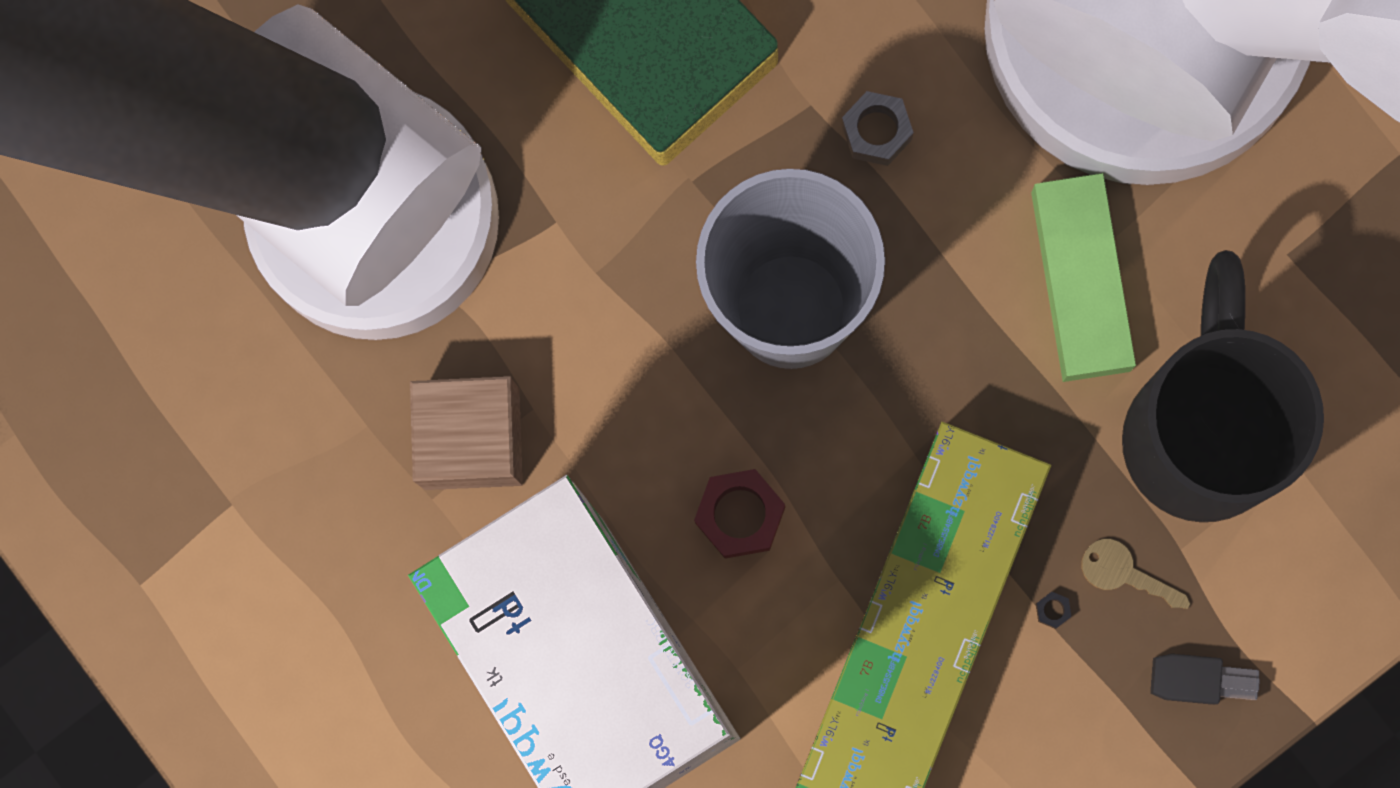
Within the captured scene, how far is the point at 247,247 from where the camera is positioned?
3.840 feet

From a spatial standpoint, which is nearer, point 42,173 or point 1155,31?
point 1155,31

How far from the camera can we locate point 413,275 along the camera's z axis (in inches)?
44.52

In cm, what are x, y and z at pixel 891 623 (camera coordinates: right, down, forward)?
(7.5, 8.9, 110.4)

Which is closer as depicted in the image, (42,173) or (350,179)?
(350,179)

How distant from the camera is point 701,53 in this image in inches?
44.93

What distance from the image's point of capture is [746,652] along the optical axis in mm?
1142

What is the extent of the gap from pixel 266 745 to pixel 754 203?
0.978 feet

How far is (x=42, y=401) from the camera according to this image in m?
1.165

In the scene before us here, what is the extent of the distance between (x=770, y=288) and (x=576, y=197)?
89mm

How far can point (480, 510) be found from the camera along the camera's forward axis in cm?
115.3

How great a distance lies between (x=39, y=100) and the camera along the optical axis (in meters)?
0.694

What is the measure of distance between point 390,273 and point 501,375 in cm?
11.1

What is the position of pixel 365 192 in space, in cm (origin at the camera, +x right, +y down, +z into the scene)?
(-11.9, -7.1, 100.5)

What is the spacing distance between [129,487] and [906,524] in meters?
0.318

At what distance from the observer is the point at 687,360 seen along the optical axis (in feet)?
3.799

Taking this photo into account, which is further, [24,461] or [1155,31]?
[24,461]
